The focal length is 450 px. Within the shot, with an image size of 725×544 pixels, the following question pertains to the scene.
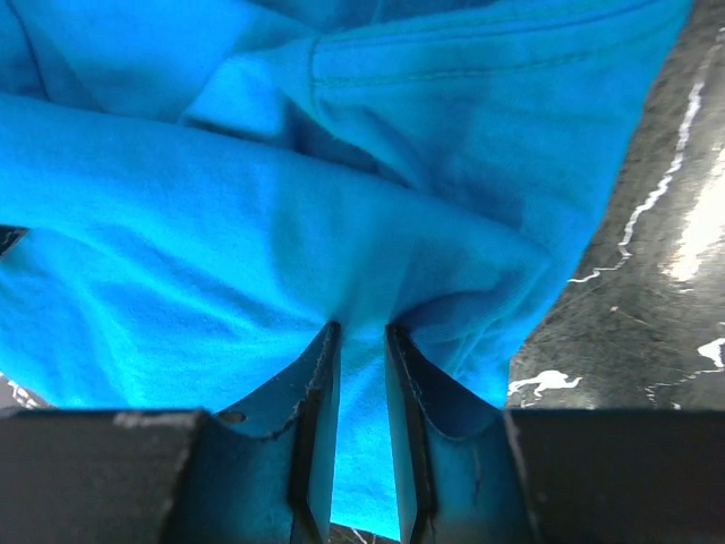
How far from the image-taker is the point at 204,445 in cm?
4.0

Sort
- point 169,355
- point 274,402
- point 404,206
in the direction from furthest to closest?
point 169,355 > point 404,206 > point 274,402

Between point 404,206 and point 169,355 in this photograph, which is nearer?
point 404,206

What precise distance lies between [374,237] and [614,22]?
6.7 cm

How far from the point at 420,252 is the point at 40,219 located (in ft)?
0.35

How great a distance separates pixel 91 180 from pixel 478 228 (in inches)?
3.83

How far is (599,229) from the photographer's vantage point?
11.5cm

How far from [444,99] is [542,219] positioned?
1.46 inches

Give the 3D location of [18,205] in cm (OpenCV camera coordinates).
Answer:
(-9.5, -1.9, 12.0)

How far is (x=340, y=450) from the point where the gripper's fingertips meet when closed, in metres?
0.04

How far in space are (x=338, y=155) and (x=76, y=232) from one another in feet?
0.25

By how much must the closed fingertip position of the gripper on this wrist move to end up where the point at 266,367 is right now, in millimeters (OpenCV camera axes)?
(-32, 11, 1)

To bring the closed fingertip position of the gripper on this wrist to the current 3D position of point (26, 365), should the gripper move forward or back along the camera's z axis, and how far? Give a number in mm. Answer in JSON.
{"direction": "forward", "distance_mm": 35}

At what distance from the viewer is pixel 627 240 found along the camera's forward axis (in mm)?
115

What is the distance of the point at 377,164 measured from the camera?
0.366 feet

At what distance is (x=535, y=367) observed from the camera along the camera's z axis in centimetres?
15.1

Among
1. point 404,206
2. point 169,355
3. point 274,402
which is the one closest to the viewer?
point 274,402

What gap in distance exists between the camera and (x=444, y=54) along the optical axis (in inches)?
3.74

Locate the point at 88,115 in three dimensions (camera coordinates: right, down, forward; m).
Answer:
(-0.072, -0.042, 0.113)

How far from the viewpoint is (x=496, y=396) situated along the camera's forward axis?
14.4cm

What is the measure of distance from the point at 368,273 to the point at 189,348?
0.07 metres

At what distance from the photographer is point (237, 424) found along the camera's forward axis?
7.1cm

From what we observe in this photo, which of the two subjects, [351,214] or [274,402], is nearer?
[274,402]

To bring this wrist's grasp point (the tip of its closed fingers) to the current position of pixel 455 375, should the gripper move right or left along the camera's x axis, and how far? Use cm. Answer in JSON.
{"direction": "right", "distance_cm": 2.9}

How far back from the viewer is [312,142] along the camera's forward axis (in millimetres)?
113

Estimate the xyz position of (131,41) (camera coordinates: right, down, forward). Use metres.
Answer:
(-0.060, -0.060, 0.112)
